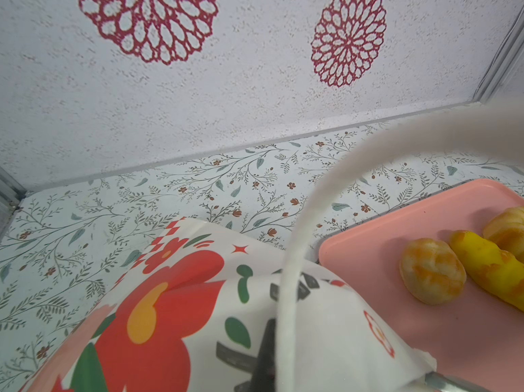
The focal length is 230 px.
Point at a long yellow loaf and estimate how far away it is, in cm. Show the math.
Pixel: (497, 271)
Endpoints: (493, 294), (515, 257)
Apparent size = √((515 - 493)² + (294 - 257)²) = 43 px
Real size ≈ 5.2 cm
Distance from the camera = focal length · real size / apparent size = 230 · 5.2 / 43 = 27.8 cm
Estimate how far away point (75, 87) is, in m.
0.397
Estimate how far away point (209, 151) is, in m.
0.542
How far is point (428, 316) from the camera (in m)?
0.289
